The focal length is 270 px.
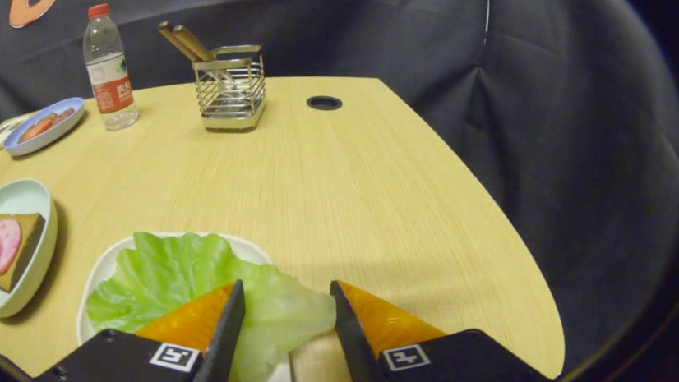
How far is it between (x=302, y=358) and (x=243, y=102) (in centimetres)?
33.5

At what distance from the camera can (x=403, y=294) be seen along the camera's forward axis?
16.5cm

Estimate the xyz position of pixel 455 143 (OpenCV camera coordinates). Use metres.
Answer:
(0.380, -0.164, 0.780)

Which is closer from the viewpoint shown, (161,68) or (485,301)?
(485,301)

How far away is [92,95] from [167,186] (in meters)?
0.646

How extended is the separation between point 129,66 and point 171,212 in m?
0.611

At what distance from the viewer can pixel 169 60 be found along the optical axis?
485mm

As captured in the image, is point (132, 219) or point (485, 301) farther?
point (132, 219)

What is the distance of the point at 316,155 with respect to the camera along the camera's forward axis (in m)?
0.299

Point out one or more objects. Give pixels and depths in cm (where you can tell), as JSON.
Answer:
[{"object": "pink round slice", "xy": [1, 246]}, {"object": "water bottle", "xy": [109, 71]}, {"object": "blue plate", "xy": [45, 126]}, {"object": "green lettuce leaf", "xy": [187, 280]}, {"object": "wooden table", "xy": [351, 198], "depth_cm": 24.4}, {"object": "wire basket", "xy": [230, 87]}]

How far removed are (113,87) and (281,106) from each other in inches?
10.89

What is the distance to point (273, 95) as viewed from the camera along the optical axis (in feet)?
1.428

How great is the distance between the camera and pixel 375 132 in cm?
35.6

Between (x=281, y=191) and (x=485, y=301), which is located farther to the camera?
(x=281, y=191)

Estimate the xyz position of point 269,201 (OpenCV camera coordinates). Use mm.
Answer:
(-62, 11, 229)

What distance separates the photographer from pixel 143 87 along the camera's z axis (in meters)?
0.508

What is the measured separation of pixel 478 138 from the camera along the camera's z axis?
2.271 feet

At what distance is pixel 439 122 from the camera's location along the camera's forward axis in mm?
755
